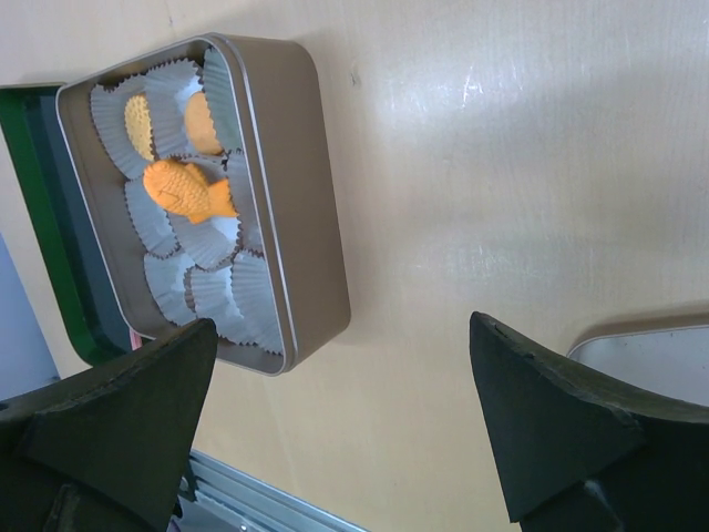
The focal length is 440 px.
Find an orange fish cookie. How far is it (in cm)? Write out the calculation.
Pixel: (186, 188)
Edges: (179, 214), (199, 170)
Apparent size = sqrt((199 - 179)^2 + (214 - 170)^2) = 48 px
Real size ≈ 3.2 cm
Distance = focal length * real size / apparent size = 440 * 3.2 / 48 = 29.3 cm
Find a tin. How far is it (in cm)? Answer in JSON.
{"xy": [299, 188], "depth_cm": 23.1}
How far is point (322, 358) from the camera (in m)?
0.312
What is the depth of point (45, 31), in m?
0.378
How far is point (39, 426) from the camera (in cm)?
6.6
